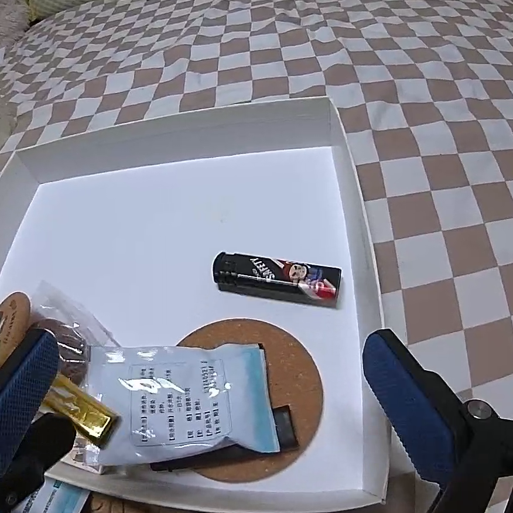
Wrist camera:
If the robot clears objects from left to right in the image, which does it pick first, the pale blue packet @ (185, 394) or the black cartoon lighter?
the pale blue packet
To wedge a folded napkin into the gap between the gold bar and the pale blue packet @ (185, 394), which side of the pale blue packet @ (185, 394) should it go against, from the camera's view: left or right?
left
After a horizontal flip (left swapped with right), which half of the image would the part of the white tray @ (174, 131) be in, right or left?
right
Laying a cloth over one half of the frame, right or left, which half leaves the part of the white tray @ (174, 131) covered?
left
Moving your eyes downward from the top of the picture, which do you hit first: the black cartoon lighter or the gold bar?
the black cartoon lighter
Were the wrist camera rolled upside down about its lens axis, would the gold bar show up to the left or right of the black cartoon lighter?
right
